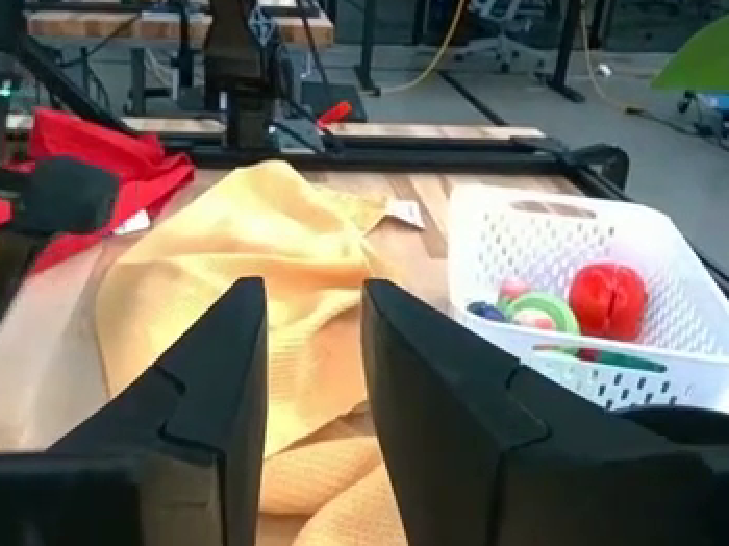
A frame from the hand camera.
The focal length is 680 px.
What depth would a depth sensor at the camera report for the black pot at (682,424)?
=> 10.4 inches
What lateral correction lines the TCP up with the black pot?
=> 6.0 inches to the right
how far up or down should you move the gripper, in its own frame, to line up on the black pot?
=> 4.8 inches down
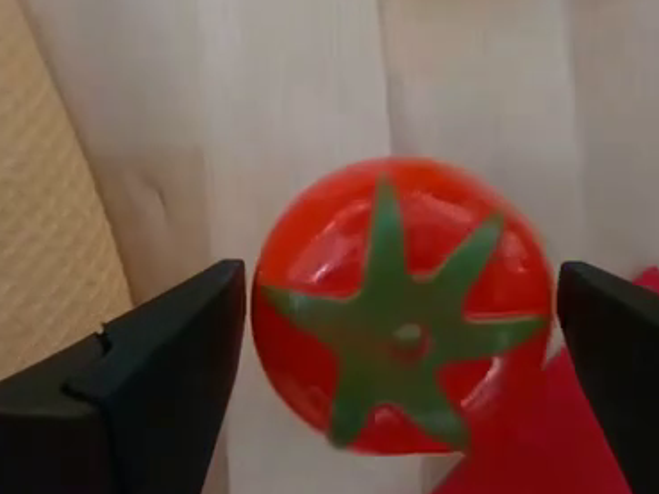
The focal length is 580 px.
What depth would a depth sensor at the camera report for the round red plastic tomato?
=> 3.7 inches
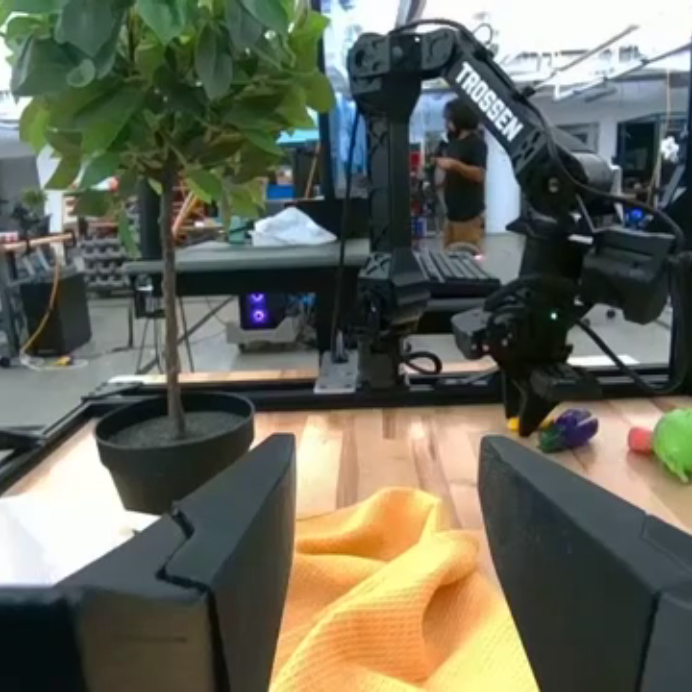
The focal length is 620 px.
What depth would a depth sensor at the camera report for the black pot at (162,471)?
=> 18.0 inches
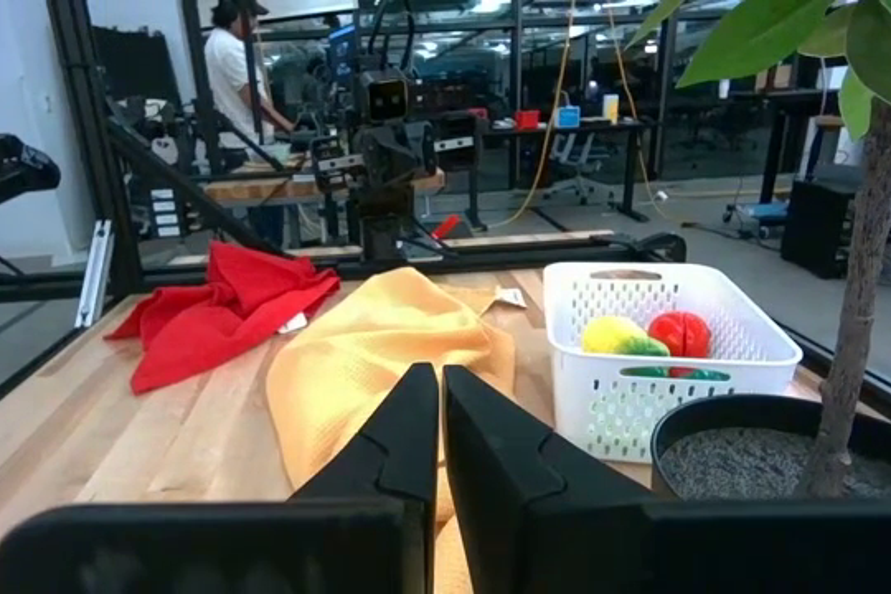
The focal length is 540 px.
What depth would a depth sensor at the camera report for the black pot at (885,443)?
=> 8.9 inches
